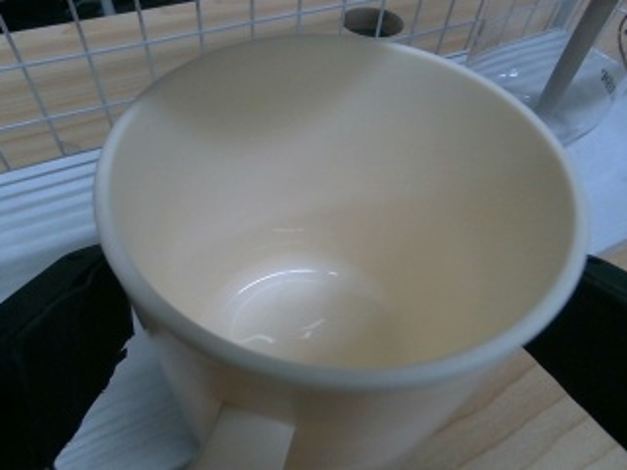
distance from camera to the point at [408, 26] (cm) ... 33.9
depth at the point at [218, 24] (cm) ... 31.8
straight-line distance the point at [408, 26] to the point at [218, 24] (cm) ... 14.8
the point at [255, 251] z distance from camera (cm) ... 13.4
